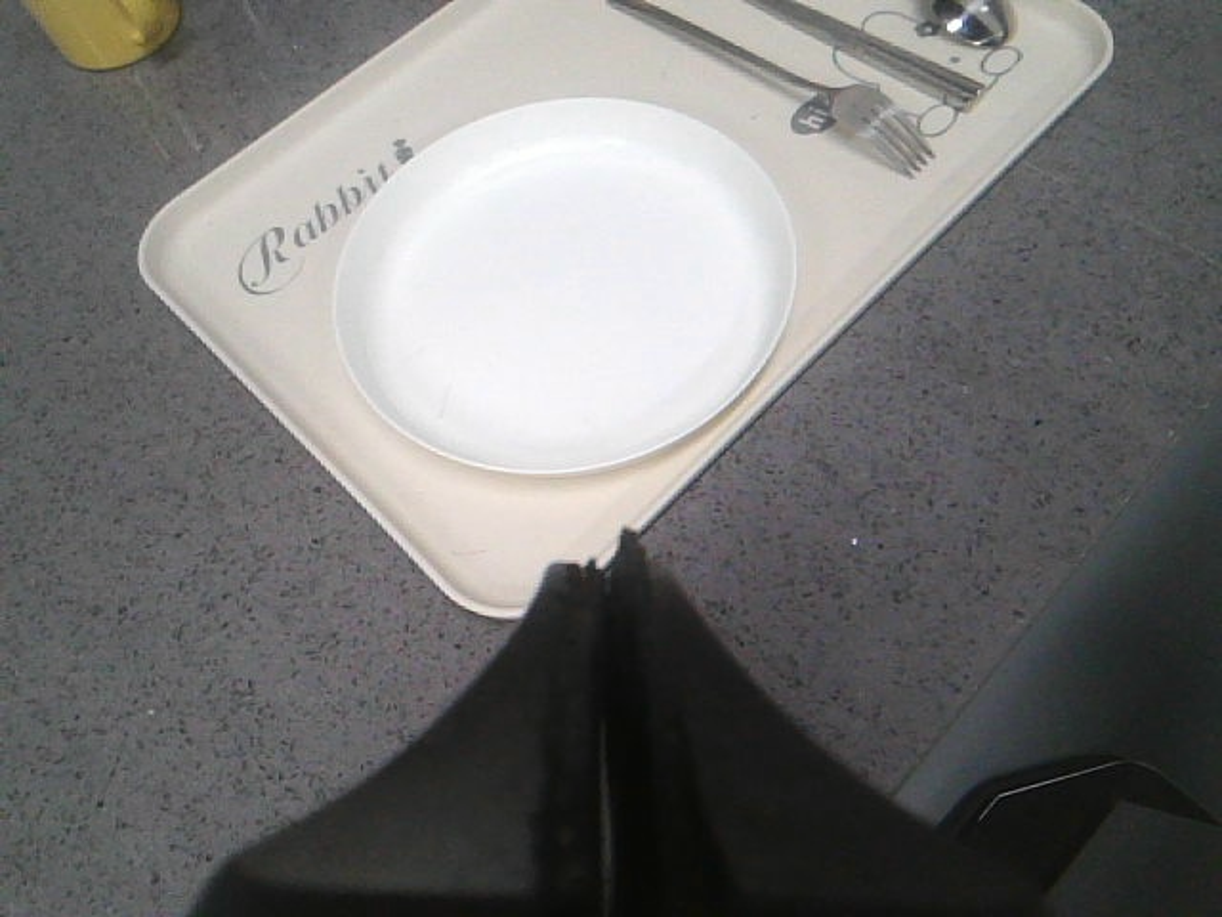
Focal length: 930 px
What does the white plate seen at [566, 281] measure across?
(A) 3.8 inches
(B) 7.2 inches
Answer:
B
